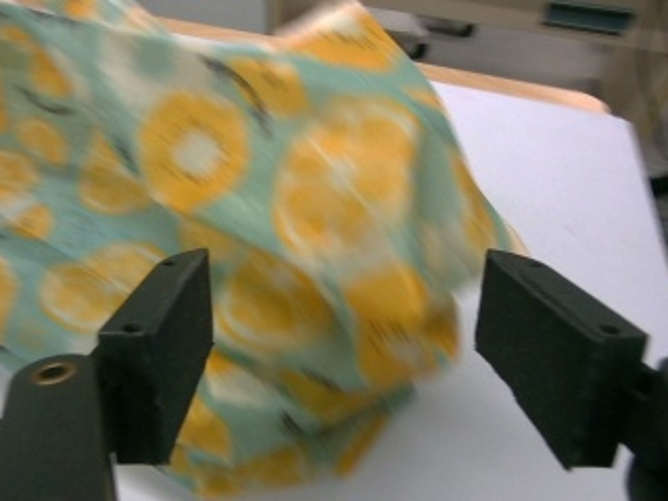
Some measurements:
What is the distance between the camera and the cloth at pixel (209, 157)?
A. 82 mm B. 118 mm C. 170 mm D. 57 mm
C.
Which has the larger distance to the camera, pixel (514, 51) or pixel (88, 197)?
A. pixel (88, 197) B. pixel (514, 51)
B.
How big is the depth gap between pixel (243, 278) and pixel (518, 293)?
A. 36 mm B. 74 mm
B.
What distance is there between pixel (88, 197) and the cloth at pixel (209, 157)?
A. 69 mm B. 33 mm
A.
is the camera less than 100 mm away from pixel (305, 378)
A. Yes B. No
B.
